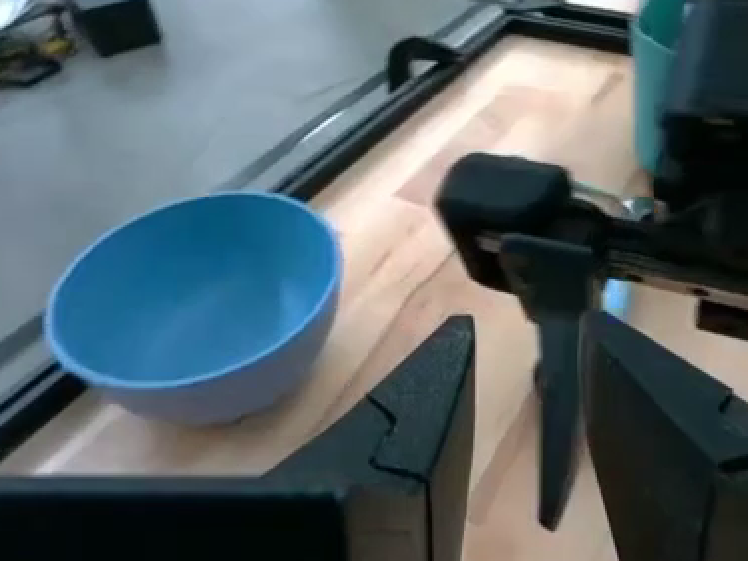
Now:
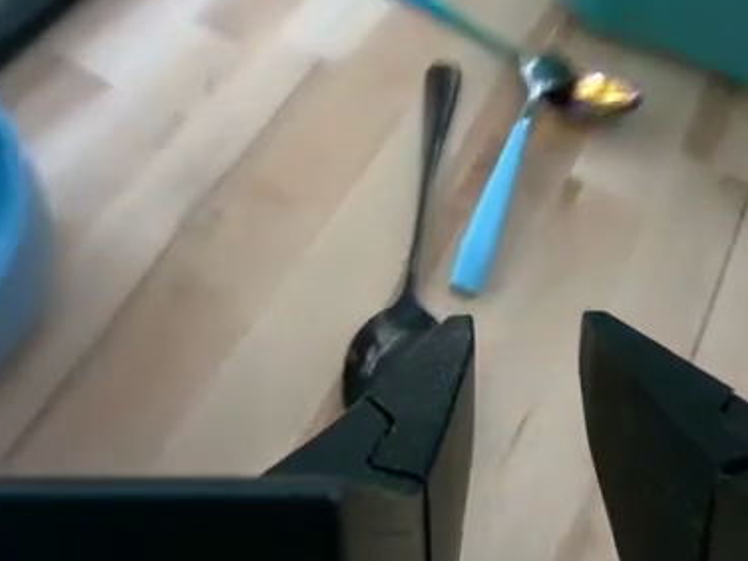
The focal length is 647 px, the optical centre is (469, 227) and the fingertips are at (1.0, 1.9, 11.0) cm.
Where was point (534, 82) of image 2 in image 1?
[635, 211]
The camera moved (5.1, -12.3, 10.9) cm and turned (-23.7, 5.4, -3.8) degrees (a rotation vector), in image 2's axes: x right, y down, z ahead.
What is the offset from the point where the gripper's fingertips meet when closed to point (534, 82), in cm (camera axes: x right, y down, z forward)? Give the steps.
Match in image 1: (635, 211)
Lens distortion: small
Corrected for the turn = (635, 211) rotated by (23.7, -5.4, 3.8) degrees = (594, -62)
Parallax in y = -62 - 82 = -144 px
Pixels from centre = -62 - 227 = -289 px
Depth = (focal length * move down - pixels from centre * move ahead) / parallax = (647 * (-12.3) - (-289) * 10.9) / (-144) = (-7958.1 - (-3150.1)) / (-144) = -4808 / (-144) = 33.4 cm
Right of the camera = (x - centre x) * depth / focal length = (534 - 469) * 33.4 / 647 = 3.4 cm
Down from the camera = (y - centre y) * depth / focal length = (82 - 227) * 33.4 / 647 = -7.5 cm
From the fingertips = (right, down, depth) - fingertips = (3.4, -7.5, 33.4) - (1.0, 1.9, 11.0) = (2.4, -9.4, 22.4) cm
Would closing now pinch that exact spot? no
